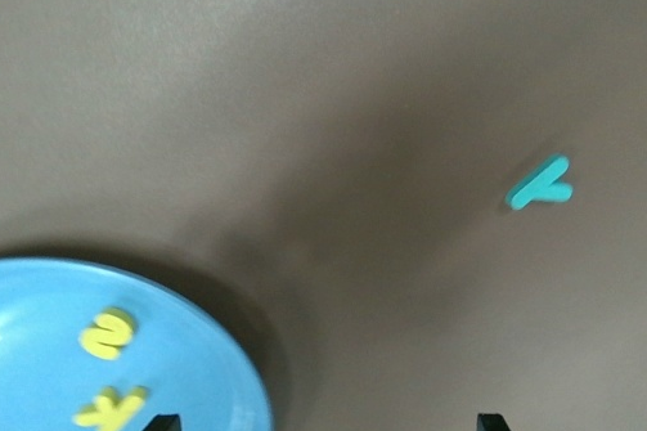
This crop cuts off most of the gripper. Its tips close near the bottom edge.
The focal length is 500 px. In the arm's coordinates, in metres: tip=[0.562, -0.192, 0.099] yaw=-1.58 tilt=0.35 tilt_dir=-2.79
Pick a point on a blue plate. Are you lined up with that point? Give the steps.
Blue plate: pixel (22, 375)
Going straight down, the gripper lands at: (316, 275)
Gap right in the picture ≈ -0.152 m
Gap up in the picture ≈ -0.039 m
Picture right, in the arm's axes = (cos(yaw), sin(yaw)) = (cos(-1.58), sin(-1.58)) = (-0.009, -1.000)
Picture up, in the arm's axes = (-sin(yaw), cos(yaw)) = (1.000, -0.009)
Move = gap right * picture right + gap up * picture up = -0.152 * (-0.009, -1.000) + (-0.039) * (1.000, -0.009) = (-0.038, 0.152) m
Goal = tip + move = (0.562, -0.192) + (-0.038, 0.152) = (0.524, -0.040) m
Distance to move = sqrt((-0.038)^2 + 0.152^2) = 0.157 m
Lined up (within 0.02 m)? 0.157 >= 0.02, so no
